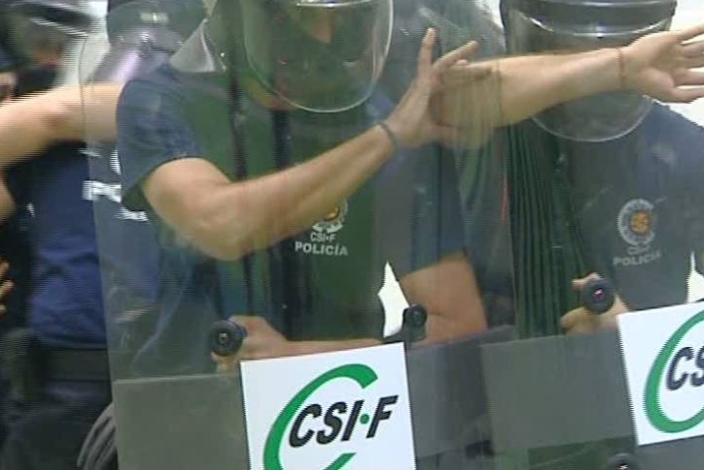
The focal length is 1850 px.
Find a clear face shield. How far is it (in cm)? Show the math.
Location: (318, 44)
Endpoints: (242, 44), (387, 46)
Apparent span = sqrt((387 - 242)^2 + (46 - 44)^2) = 145 px
Real span: about 21.6 cm
Depth = focal length * real span / apparent span = 1850 * 21.6 / 145 = 275.6 cm
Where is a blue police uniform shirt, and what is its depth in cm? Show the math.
Location: (297, 262)
Endpoints: (123, 169), (445, 285)
Apparent span = sqrt((445 - 123)^2 + (285 - 169)^2) = 342 px
Real span: about 50.6 cm
Depth = focal length * real span / apparent span = 1850 * 50.6 / 342 = 273.7 cm
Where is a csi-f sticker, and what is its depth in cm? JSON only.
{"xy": [695, 368], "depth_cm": 278.2}
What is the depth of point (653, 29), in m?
2.87
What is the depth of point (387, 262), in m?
2.79
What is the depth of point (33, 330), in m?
3.01
